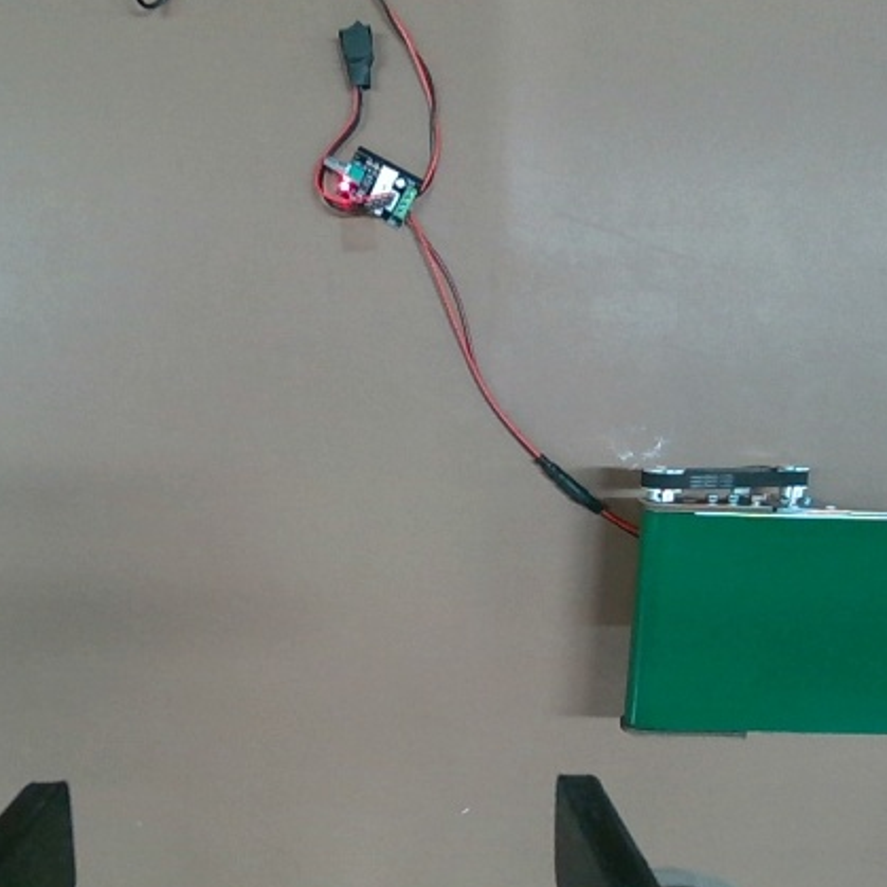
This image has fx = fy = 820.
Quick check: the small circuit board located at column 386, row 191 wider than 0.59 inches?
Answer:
Yes
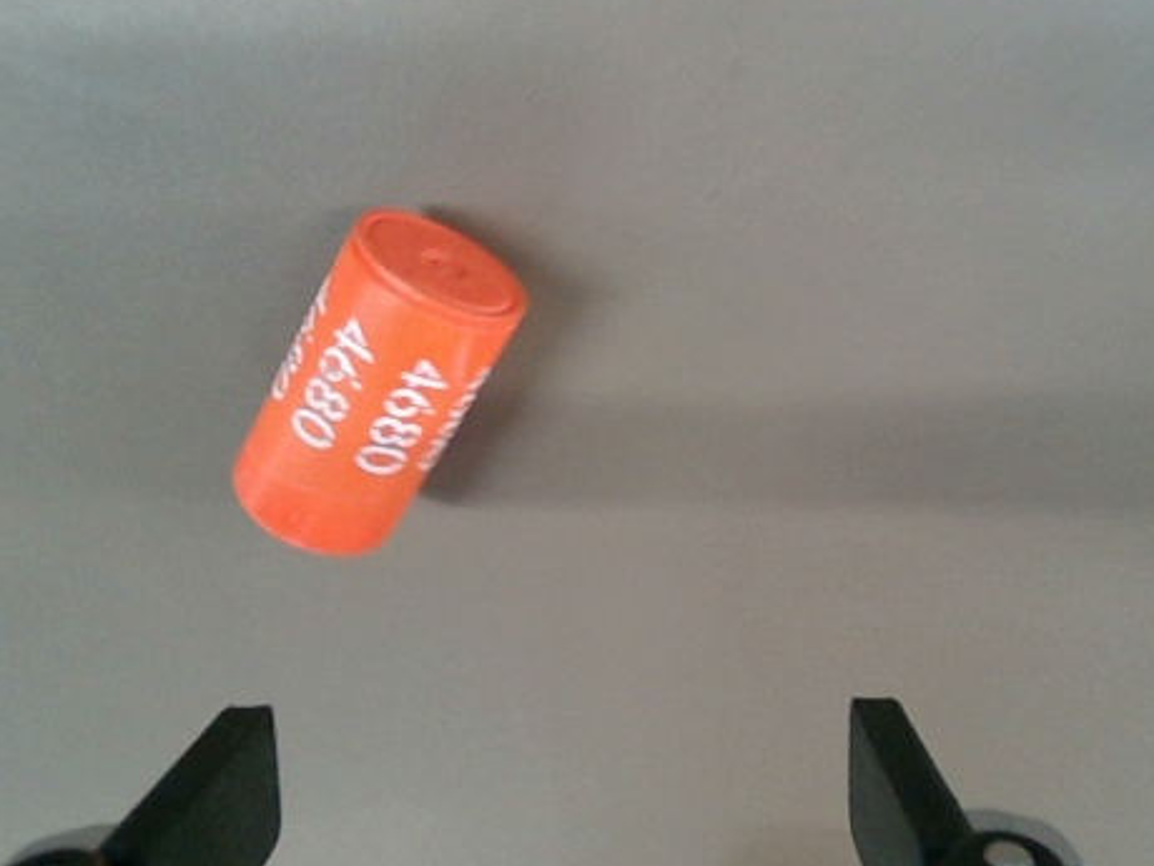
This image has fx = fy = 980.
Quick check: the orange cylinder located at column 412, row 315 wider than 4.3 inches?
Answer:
No
